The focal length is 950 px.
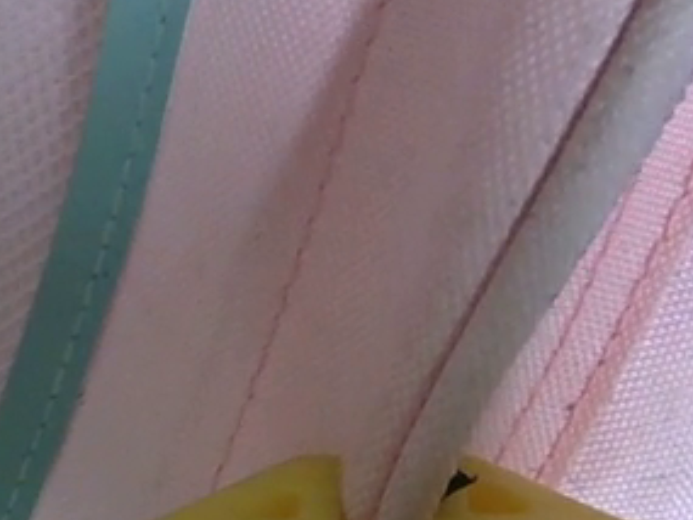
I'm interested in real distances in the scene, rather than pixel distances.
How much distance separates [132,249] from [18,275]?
0.042 ft

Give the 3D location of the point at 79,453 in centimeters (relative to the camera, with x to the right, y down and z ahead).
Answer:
(-3.1, 2.2, 11.4)

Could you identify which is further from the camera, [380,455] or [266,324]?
[266,324]

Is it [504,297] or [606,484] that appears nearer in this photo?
[504,297]

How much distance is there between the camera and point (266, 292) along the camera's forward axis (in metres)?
0.108

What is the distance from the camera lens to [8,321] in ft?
0.353

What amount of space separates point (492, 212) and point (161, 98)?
3.9 cm

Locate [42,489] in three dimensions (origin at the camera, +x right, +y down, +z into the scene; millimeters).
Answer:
(-36, 27, 115)

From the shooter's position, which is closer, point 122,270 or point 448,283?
point 448,283

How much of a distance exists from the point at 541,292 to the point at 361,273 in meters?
0.022

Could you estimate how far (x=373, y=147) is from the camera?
98 mm

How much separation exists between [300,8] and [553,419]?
0.167ft

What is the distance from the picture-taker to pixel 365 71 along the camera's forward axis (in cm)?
10.0

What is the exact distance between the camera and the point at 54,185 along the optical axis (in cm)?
10.3

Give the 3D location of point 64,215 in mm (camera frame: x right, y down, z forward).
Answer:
(-31, -5, 104)

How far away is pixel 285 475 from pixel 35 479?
4.2 centimetres

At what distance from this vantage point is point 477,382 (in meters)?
0.082

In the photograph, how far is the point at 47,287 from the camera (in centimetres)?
10.7

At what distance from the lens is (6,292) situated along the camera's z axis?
0.350ft

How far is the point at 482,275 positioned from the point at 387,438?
17mm

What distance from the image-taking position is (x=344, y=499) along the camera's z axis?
83mm
